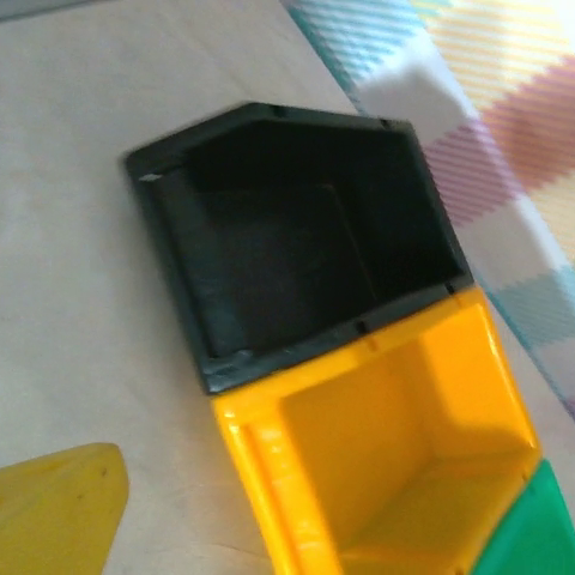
The fingertips would come level with the yellow-orange bin @ (x=394, y=443) after a forward move of 17.4 centimeters.
The Euclidean distance from the gripper fingertips to the green bin @ (x=538, y=533) is 23.5 centimeters.
To bring the tool in line with the yellow-orange bin @ (x=394, y=443), nudge it right.
The straight-line distance between the gripper tips and the black bin @ (x=274, y=264) is 21.7 centimeters.
